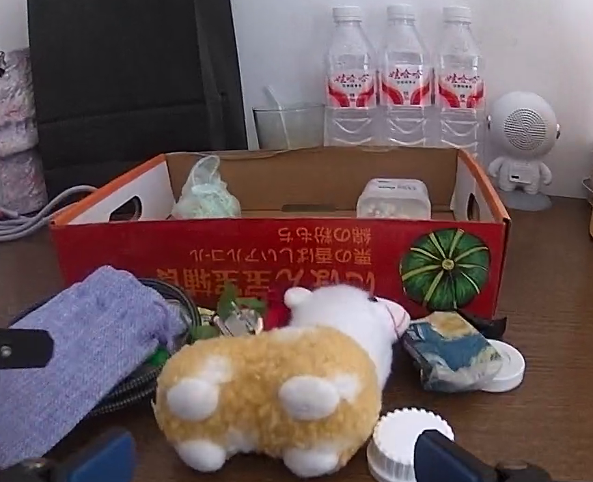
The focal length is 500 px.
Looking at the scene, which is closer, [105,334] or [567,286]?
[105,334]

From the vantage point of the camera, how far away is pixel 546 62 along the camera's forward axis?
539mm

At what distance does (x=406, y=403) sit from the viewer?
25.2 centimetres

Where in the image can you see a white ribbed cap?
(402, 449)

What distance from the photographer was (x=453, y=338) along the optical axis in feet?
0.857

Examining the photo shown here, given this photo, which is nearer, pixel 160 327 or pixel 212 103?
pixel 160 327

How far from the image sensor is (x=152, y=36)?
522 millimetres

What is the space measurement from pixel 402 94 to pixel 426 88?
29mm

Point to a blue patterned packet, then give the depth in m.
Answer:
(449, 350), 0.250 m

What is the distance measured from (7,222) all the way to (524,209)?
2.100 ft

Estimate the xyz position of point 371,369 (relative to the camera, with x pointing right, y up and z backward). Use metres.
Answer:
(0.032, -0.052, -0.204)

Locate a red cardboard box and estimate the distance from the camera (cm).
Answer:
[275,241], 32.3 cm

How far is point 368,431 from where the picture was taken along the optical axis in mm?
199

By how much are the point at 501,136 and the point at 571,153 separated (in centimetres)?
12.4

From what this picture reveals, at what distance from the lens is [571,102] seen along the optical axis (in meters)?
0.547

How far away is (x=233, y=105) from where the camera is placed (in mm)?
618

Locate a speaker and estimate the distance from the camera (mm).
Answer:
[521, 145], 520 mm

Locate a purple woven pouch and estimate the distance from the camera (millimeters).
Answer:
[84,364], 244 millimeters

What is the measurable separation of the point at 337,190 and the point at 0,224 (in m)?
0.446

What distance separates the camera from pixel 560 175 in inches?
22.95

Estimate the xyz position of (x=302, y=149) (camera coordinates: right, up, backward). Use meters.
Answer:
(0.006, 0.095, -0.524)

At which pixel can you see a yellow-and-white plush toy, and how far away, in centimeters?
(275, 377), 19.6 centimeters

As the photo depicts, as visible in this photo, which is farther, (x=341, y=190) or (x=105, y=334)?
(x=341, y=190)
